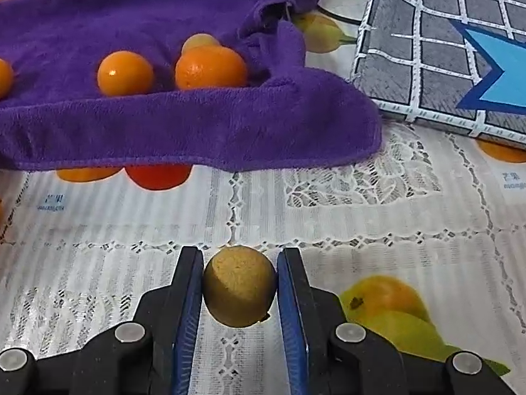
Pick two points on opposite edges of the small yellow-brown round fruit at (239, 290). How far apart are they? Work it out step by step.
Physical size ≈ 2.5 cm
Endpoints: (239, 245), (239, 328)
Size in pixels = 328 - 245 = 83 px
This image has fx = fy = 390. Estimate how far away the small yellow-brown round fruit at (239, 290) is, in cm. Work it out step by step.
Depth = focal length × physical size / size in pixels = 390 × 2.5 / 83 = 11.7 cm
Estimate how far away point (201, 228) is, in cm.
17.1
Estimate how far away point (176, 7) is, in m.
0.327
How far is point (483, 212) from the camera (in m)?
0.160
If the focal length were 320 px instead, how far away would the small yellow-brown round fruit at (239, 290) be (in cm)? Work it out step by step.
Depth = focal length × physical size / size in pixels = 320 × 2.5 / 83 = 9.6 cm
